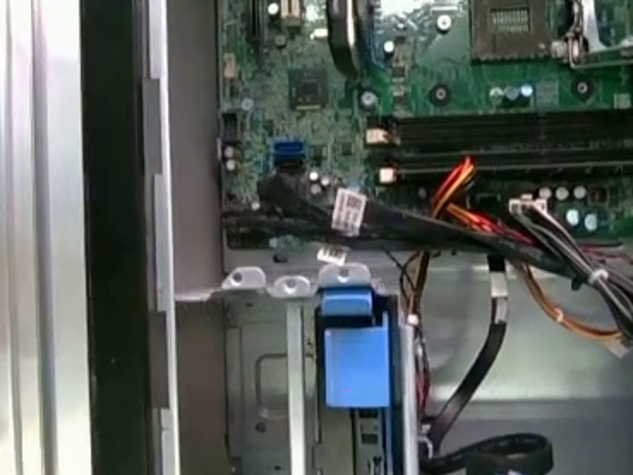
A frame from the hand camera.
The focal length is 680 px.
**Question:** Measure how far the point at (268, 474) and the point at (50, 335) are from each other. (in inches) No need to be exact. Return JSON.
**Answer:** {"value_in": 6}

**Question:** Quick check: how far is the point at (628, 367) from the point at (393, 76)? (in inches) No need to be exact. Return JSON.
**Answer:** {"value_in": 8}

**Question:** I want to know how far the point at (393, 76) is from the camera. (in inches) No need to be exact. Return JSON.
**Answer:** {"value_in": 14}

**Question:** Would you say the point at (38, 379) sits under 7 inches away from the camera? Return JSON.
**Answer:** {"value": false}

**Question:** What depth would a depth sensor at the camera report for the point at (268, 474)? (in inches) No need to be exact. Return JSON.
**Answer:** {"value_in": 15}

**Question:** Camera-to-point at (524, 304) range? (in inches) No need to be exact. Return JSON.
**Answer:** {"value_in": 15}

